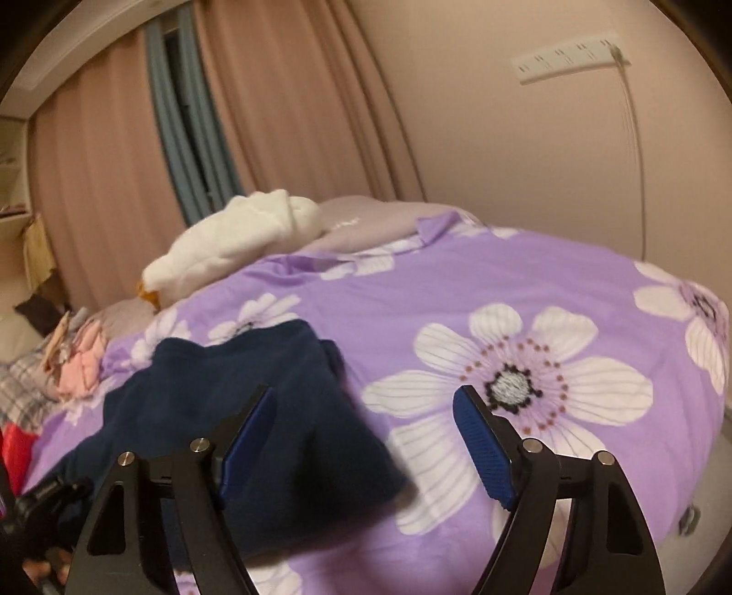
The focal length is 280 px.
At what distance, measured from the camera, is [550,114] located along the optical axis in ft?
1.78

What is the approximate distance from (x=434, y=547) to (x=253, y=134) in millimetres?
1573

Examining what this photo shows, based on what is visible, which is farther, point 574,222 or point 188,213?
point 188,213

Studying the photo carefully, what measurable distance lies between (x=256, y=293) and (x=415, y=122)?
127.0 cm

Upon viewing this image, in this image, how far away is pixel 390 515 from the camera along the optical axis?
0.473ft

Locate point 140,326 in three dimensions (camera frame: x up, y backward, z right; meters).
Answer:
(-0.045, -0.654, -0.674)

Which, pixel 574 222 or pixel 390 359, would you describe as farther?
pixel 574 222

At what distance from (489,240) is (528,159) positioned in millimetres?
557

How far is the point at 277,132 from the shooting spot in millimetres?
1173

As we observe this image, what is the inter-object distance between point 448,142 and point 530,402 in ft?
4.24

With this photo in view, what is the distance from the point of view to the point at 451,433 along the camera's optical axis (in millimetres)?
189

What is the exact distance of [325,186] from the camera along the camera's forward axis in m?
1.36

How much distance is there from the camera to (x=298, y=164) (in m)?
1.27

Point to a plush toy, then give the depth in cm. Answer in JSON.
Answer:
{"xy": [238, 247], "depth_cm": 64.0}

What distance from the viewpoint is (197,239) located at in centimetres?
66.0

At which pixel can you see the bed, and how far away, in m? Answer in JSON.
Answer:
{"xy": [458, 293], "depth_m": 0.374}

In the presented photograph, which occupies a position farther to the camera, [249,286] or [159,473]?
[249,286]

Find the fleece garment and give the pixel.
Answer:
(305, 427)

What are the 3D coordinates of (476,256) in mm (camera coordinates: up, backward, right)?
(96, -459, 199)

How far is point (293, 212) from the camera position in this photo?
2.242ft
